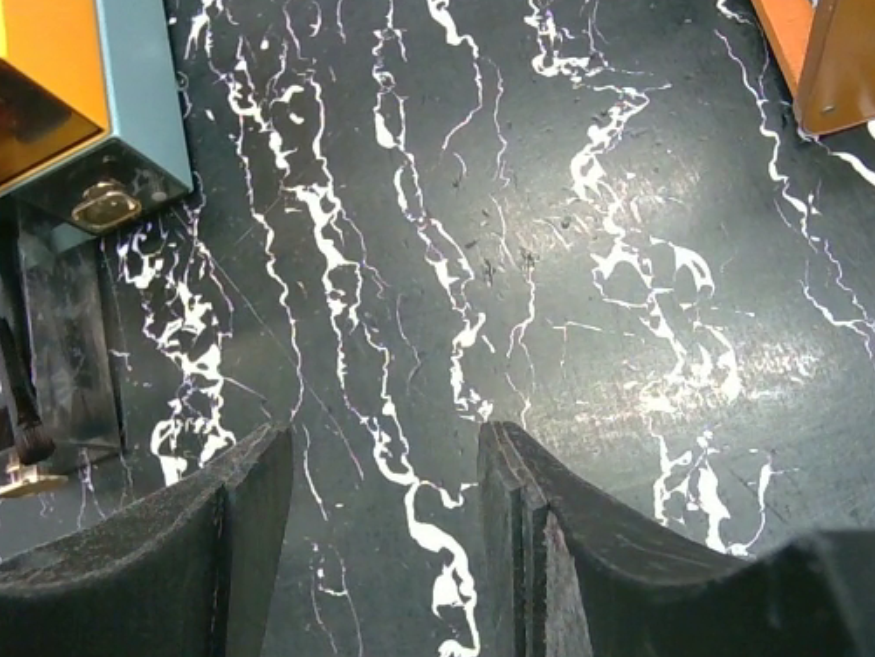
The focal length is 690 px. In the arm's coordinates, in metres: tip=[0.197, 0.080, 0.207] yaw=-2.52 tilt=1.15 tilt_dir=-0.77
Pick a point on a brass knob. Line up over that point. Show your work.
Brass knob: pixel (103, 207)
Where the gripper would land: (548, 484)
Gap right in the image ≈ -0.256 m
Gap up in the image ≈ 0.171 m
Image right, in the arm's axes = (cos(yaw), sin(yaw)) = (cos(-2.52), sin(-2.52)) = (-0.813, -0.582)
Image up, in the arm's axes = (-sin(yaw), cos(yaw)) = (0.582, -0.813)
Move = gap right × image right + gap up × image up = -0.256 × (-0.813, -0.582) + 0.171 × (0.582, -0.813) = (0.308, 0.010) m
Target = tip + move = (0.197, 0.080) + (0.308, 0.010) = (0.505, 0.090) m
Distance to move = √(0.308² + 0.010²) = 0.308 m
Lined up before moving (within 0.02 m)? 0.308 ≥ 0.02, so no
